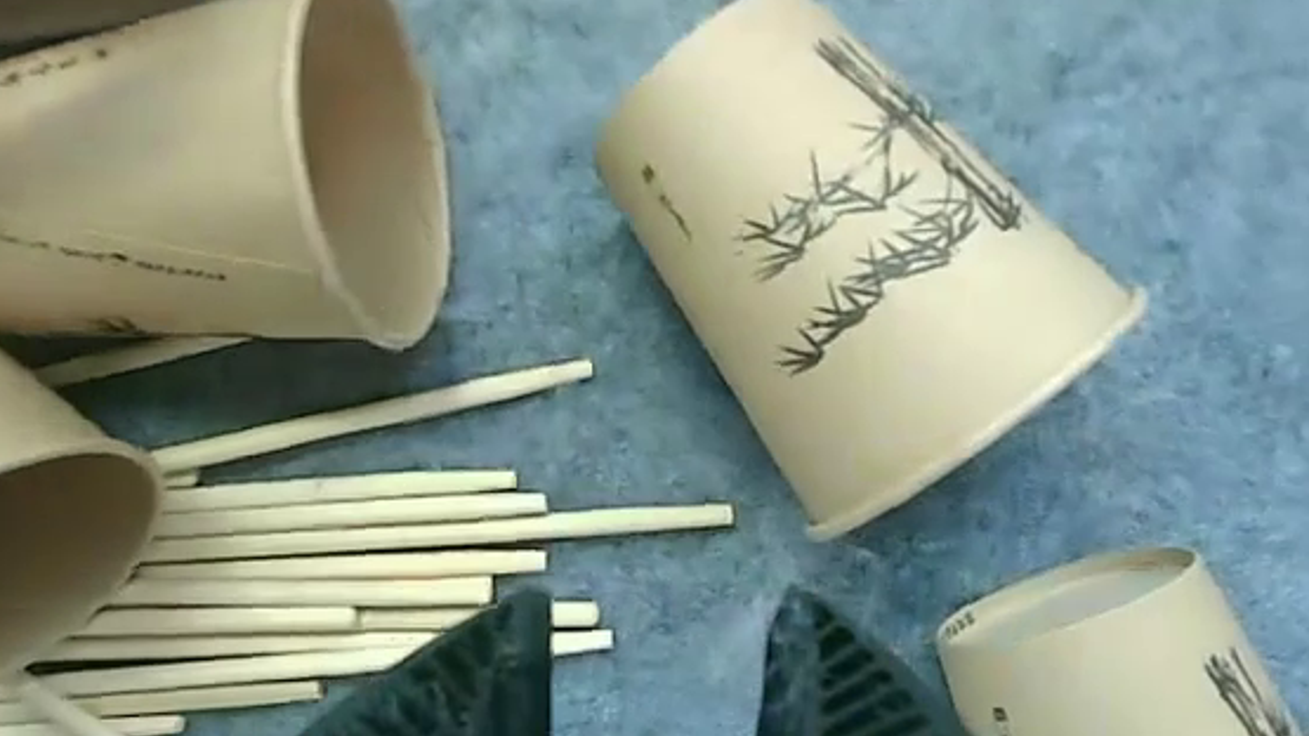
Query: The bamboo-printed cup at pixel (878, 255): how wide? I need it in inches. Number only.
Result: 2.3
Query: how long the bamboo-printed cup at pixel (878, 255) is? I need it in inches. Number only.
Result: 3.4
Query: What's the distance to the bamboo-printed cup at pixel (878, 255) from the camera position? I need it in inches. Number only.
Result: 6.9
